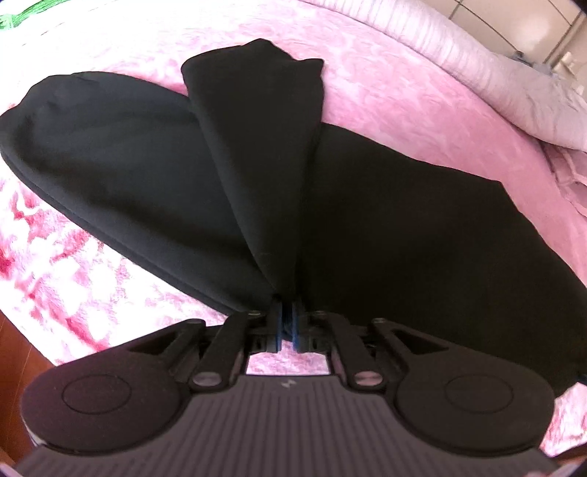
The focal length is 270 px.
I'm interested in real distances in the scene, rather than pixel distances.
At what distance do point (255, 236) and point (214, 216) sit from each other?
30mm

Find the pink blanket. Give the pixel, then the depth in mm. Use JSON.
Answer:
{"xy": [385, 92], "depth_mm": 374}

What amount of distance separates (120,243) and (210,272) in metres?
0.063

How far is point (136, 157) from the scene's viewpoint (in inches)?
6.99

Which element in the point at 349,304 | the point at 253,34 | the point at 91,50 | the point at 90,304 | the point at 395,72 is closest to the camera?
the point at 90,304

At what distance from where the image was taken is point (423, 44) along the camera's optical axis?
51.2 centimetres

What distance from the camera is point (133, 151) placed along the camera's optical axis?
0.590ft

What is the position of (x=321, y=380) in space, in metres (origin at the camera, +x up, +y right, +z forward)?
(-0.036, 0.008, 0.060)

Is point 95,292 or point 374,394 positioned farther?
point 95,292

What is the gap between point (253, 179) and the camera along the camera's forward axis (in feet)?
0.607

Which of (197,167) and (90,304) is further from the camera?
(197,167)

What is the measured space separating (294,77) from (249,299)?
10.03 inches

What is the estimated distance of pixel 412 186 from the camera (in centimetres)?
24.4

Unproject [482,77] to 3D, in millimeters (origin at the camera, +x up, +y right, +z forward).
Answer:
(421, 522, 506)

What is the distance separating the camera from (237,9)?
0.409 meters

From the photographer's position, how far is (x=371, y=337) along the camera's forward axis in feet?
0.289

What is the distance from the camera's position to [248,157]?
7.56 inches

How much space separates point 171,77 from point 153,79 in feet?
0.066
